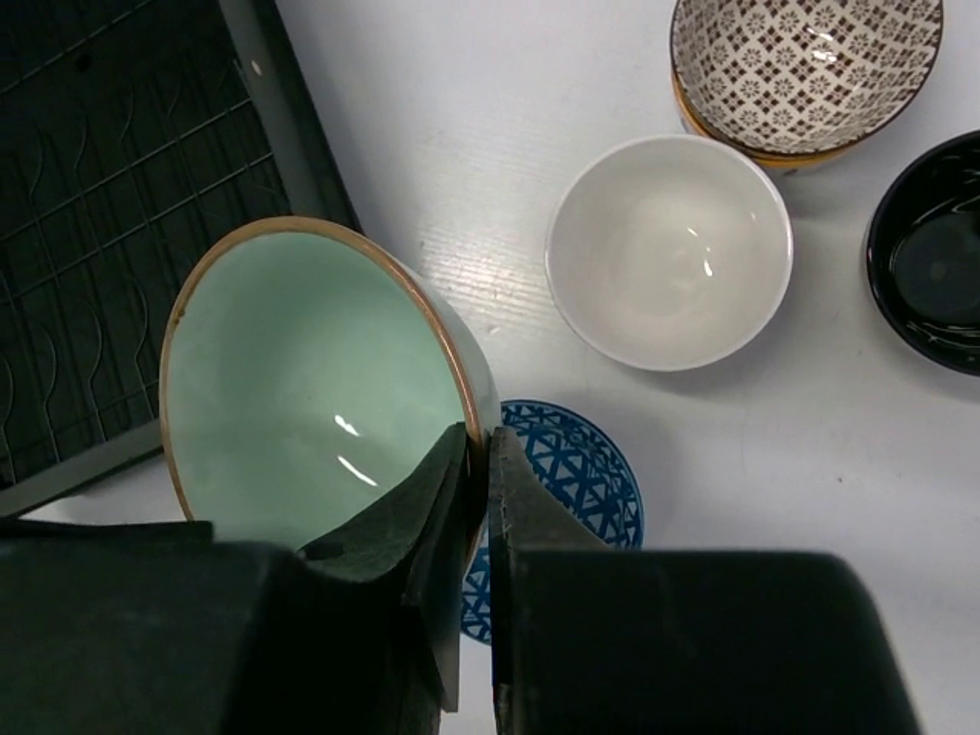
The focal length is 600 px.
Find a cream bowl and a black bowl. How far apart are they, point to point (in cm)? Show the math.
Cream bowl: at (669, 253), depth ≈ 34.1 cm
Black bowl: at (934, 268), depth ≈ 31.0 cm
Gap across the image ≈ 13.1 cm
Depth gap = 34.1 − 31.0 = 3.1 cm
Distance = √(gap across the image² + depth gap²) = √(13.1² + 3.1²) = 13.5 cm
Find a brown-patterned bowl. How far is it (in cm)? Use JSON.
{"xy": [804, 69], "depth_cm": 32.0}
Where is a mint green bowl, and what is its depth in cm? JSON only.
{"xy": [307, 383], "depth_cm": 19.9}
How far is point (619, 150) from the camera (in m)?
0.296
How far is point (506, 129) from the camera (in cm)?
37.2
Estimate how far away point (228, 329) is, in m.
0.186
